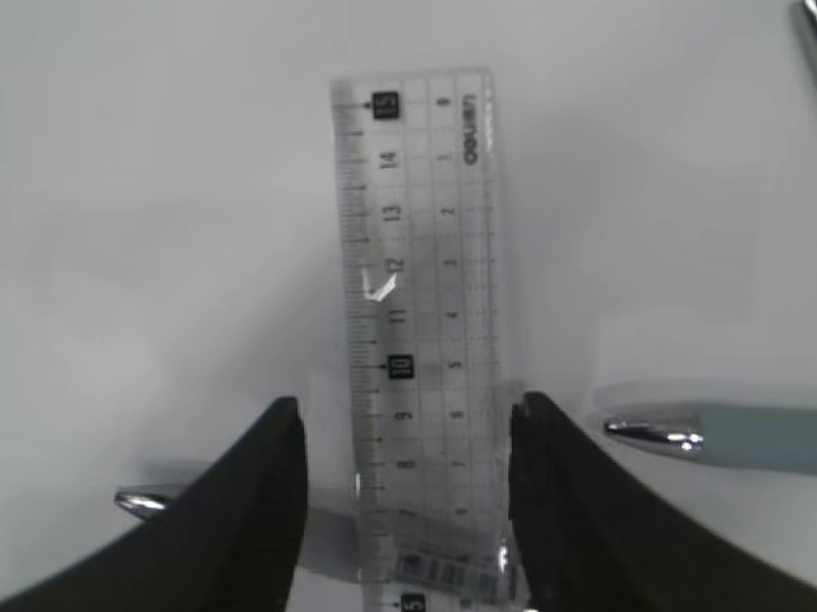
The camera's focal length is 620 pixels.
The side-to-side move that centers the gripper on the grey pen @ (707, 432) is 5.6 cm to the right.
